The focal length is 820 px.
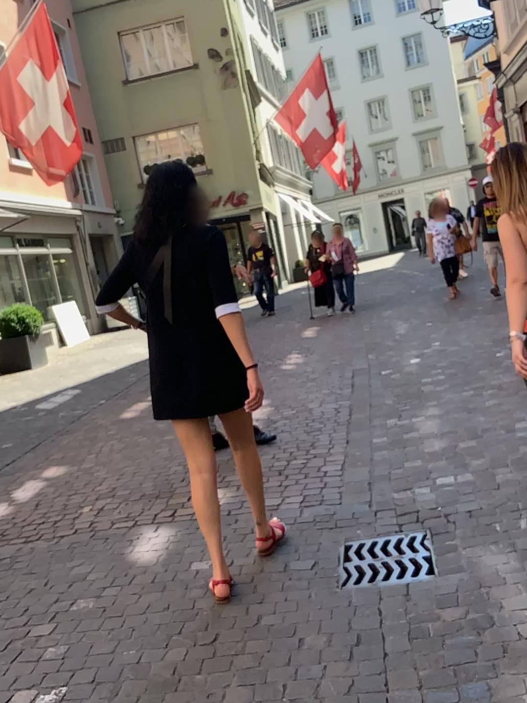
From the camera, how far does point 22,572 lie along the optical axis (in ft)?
12.6

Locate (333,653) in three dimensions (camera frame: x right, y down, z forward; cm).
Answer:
(22, 97, 263)

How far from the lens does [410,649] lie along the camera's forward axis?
8.44 ft

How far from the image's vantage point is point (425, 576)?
311 centimetres

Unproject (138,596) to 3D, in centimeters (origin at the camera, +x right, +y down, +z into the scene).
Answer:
(-52, 101, 335)

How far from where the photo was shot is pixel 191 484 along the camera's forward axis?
3.21m

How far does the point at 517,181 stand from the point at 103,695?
235 centimetres

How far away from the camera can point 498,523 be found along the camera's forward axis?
3.46 meters

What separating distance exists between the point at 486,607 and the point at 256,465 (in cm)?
123

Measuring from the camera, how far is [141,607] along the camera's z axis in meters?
3.22

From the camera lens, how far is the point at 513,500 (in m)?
3.68

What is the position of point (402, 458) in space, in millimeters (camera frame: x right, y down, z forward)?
(796, 611, 4715)

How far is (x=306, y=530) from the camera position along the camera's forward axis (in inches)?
150

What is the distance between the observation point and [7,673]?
2825 millimetres
